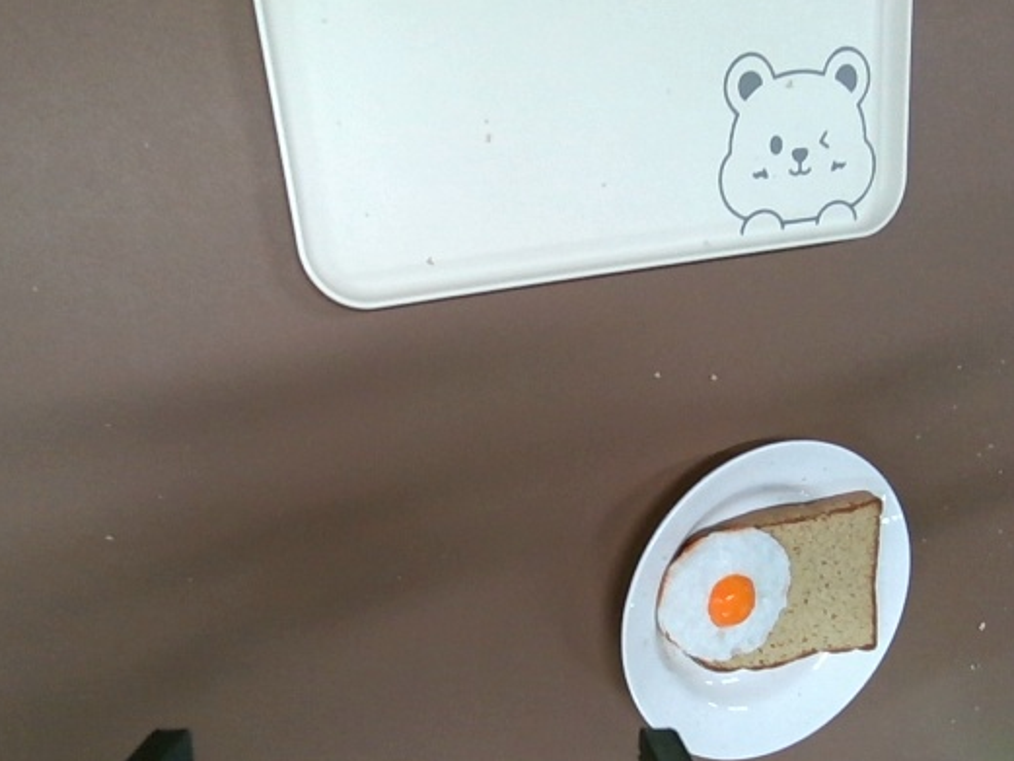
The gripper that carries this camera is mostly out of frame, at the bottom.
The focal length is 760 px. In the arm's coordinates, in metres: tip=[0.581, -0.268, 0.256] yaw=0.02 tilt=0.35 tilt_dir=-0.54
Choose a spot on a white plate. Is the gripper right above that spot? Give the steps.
White plate: pixel (728, 715)
Where the gripper would land: (301, 453)
Gap right in the image ≈ 0.270 m
Gap up in the image ≈ -0.205 m
Image right, in the arm's axes = (cos(yaw), sin(yaw)) = (cos(0.02), sin(0.02)) = (1.000, 0.020)
Image up, in the arm's axes = (-sin(yaw), cos(yaw)) = (-0.020, 1.000)
Move = gap right × image right + gap up × image up = 0.270 × (1.000, 0.020) + (-0.205) × (-0.020, 1.000) = (0.274, -0.200) m
Target = tip + move = (0.581, -0.268) + (0.274, -0.200) = (0.855, -0.468) m
Length of the move = √(0.274² + (-0.200)²) = 0.339 m
Lined up (within 0.02 m)? 0.339 ≥ 0.02, so no
